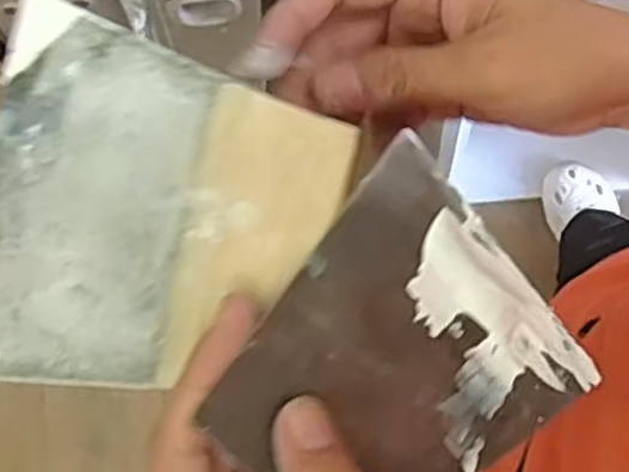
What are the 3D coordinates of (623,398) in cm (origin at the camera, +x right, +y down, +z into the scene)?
(14.3, 7.6, 37.6)

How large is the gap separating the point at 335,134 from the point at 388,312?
0.179ft

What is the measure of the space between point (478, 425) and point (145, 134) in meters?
0.135

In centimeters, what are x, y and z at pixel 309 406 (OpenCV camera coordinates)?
(-0.1, 4.8, 23.7)

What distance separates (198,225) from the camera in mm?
237

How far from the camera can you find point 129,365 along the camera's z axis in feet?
0.803

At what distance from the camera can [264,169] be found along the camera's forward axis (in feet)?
0.758

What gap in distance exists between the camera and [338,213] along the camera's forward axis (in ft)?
0.763

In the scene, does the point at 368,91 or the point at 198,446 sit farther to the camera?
the point at 368,91

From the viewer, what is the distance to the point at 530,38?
0.863 feet

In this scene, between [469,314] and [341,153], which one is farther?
[469,314]

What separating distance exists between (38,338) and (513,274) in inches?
5.56

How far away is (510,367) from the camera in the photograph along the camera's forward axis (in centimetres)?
26.0

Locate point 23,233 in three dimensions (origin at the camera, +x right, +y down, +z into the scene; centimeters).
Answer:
(-8.2, -0.1, 24.5)

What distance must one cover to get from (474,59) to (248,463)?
0.466 feet

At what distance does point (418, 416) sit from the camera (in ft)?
0.830

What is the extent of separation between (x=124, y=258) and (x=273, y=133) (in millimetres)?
56

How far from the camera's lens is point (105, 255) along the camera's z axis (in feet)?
0.793

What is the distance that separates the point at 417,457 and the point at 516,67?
127mm

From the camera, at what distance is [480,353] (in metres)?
0.256

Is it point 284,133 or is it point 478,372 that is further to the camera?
point 478,372
